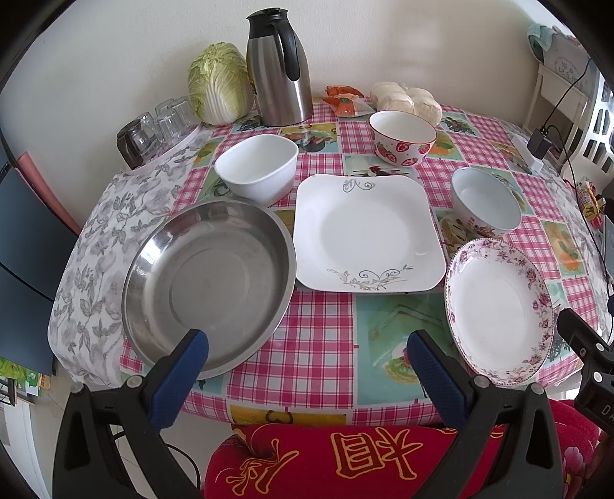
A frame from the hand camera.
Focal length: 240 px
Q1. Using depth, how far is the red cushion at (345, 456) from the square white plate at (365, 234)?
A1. 0.234m

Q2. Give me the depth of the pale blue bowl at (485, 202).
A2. 0.259m

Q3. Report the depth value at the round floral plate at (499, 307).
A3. 0.209m

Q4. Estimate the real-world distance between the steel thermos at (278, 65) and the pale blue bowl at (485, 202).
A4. 0.432m

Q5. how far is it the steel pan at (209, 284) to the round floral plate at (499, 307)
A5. 0.358m

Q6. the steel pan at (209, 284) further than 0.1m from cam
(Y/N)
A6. Y

